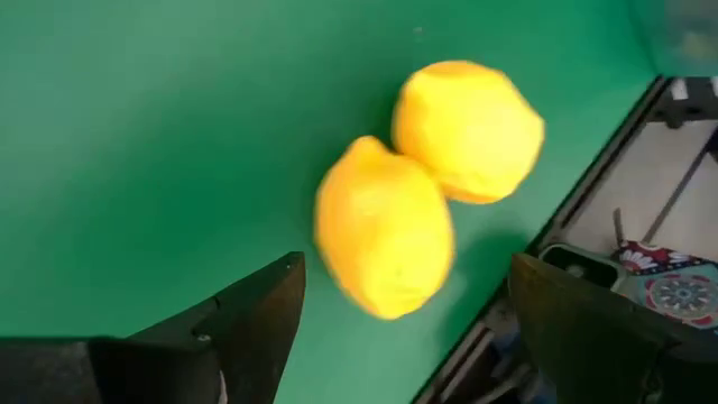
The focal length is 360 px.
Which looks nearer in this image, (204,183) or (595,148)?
(204,183)

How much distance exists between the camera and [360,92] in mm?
177

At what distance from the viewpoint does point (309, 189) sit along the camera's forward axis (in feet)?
0.569

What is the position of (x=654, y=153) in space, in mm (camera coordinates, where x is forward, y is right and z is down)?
(282, 229, -41)

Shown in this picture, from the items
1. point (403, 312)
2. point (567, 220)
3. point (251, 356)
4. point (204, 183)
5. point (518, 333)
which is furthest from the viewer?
point (567, 220)

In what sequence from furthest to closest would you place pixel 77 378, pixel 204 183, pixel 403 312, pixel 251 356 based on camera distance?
pixel 204 183 → pixel 403 312 → pixel 251 356 → pixel 77 378

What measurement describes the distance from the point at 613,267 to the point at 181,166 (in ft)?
0.723

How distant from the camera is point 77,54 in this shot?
0.426 ft

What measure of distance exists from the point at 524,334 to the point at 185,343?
0.073 metres

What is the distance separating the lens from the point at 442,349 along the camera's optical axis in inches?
8.54

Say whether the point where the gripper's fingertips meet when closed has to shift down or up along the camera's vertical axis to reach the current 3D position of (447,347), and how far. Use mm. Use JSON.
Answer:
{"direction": "down", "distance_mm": 66}

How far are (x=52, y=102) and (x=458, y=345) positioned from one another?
0.226 metres

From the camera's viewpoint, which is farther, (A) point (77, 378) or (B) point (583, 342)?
(B) point (583, 342)

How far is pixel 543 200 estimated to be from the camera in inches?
9.08

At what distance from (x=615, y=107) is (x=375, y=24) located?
18.5 centimetres

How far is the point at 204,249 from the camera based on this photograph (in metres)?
0.157

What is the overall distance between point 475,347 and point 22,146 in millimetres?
233

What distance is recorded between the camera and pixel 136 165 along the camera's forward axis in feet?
0.467

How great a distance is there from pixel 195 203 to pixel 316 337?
0.286 ft

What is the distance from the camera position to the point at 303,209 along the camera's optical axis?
173 mm

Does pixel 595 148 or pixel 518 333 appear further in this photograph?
pixel 595 148

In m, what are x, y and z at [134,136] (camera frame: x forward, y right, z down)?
(0.141, -0.089, -0.027)

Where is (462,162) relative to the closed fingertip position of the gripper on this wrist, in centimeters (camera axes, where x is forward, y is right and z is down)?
(2.7, 2.8, -3.6)

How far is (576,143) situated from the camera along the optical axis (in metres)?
0.237

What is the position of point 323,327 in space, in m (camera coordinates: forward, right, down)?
(0.183, -0.019, 0.061)

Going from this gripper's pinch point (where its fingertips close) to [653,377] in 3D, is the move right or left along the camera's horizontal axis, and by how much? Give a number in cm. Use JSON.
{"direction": "right", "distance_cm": 3.3}

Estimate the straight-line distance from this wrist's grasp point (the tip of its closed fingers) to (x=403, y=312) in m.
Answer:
0.031
